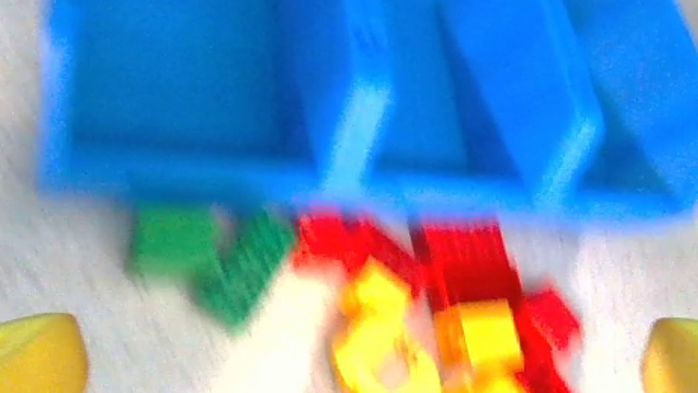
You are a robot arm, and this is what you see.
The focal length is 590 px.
If the camera swivels sideways, in which direction, left or right, does the yellow brick at (476, 330) get centred before it is lost?
Answer:
right
If y counts upward from the bottom of the image, does max(y of the small green brick at (174, 239), y of the yellow brick at (476, 330)) equal the y of the small green brick at (174, 239)?
Answer:
yes
If you nudge a selection box from the small green brick at (174, 239) to the yellow brick at (476, 330) on this image using arrow keys, do you press left or right?
Answer:
right
